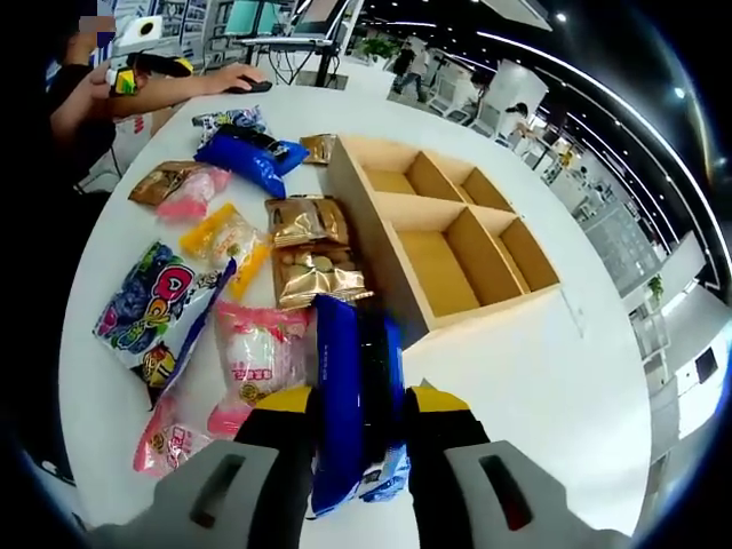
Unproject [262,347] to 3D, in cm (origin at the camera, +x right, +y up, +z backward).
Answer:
(-4.9, -3.4, -10.9)

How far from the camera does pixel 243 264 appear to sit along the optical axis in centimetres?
13.1

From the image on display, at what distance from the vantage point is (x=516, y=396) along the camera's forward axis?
0.153 metres

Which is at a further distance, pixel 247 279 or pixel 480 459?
pixel 247 279

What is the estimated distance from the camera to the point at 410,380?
0.463 feet

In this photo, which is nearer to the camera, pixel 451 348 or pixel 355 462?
pixel 355 462

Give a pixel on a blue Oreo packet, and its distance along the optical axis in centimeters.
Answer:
[349, 367], 9.9 centimeters

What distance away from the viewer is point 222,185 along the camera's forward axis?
0.175 metres

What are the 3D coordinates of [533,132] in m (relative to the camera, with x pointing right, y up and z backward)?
(2.161, 1.846, -2.020)

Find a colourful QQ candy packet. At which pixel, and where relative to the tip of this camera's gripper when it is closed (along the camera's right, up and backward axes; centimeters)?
[154,309], offset (-13.1, 3.8, 2.7)

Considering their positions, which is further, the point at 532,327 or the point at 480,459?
the point at 532,327

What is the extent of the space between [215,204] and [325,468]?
0.205m

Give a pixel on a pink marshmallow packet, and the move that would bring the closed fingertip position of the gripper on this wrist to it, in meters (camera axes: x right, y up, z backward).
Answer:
(261, 355), offset (-0.060, 0.018, 0.022)

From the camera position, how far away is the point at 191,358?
0.106 m

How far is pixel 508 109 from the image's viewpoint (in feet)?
6.240

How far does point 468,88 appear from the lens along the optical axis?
2162 millimetres

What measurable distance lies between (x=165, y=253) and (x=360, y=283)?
0.134 metres

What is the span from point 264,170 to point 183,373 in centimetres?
16.6

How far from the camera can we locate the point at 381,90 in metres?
1.532

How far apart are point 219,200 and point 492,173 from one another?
0.521 meters

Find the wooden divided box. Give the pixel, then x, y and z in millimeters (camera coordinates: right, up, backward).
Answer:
(378,235), at (10, 28, -151)
